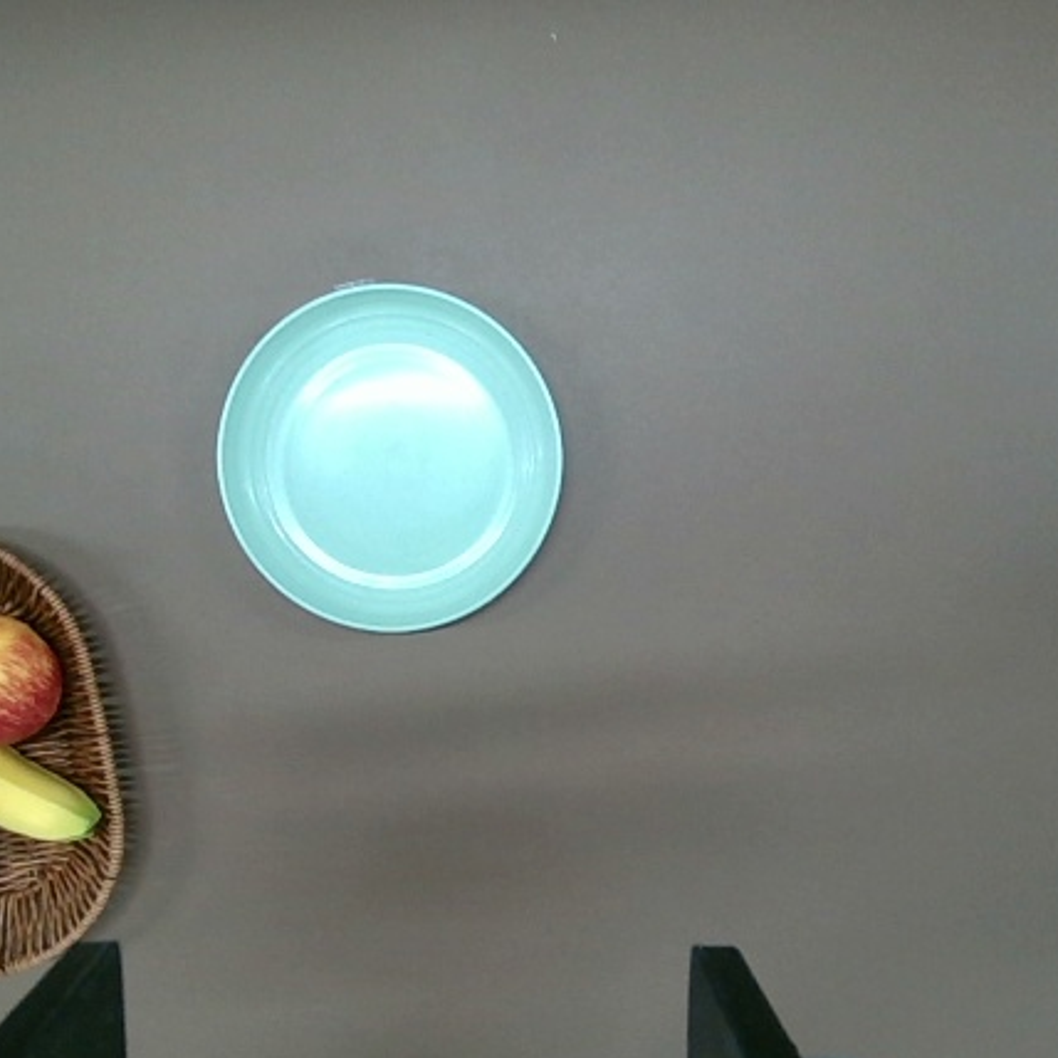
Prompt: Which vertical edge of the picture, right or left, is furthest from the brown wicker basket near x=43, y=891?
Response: right

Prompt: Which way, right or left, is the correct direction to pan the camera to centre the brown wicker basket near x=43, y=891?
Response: left

